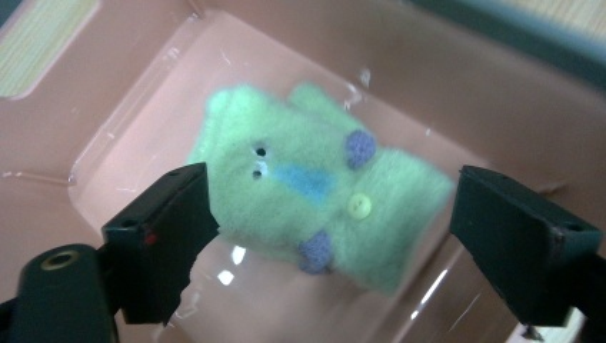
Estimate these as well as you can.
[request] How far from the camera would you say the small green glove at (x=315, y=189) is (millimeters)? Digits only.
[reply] 134
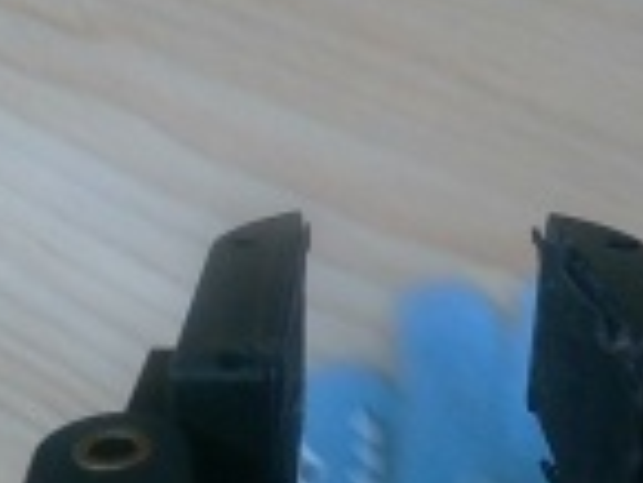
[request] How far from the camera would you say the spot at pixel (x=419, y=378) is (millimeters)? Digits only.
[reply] 169
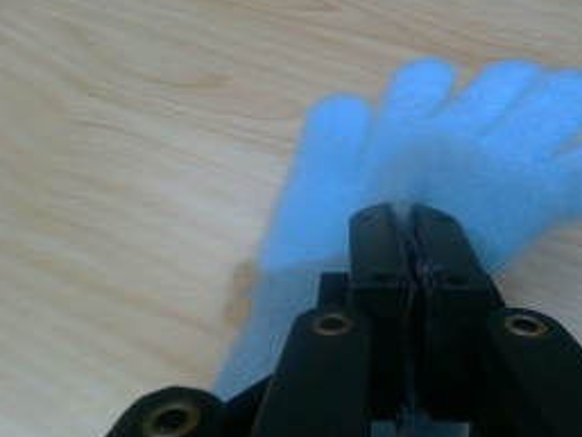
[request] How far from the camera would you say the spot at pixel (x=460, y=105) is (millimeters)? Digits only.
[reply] 188
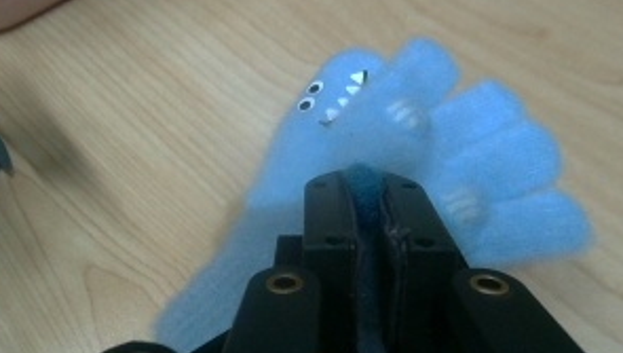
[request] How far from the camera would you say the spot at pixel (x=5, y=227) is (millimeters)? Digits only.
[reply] 179
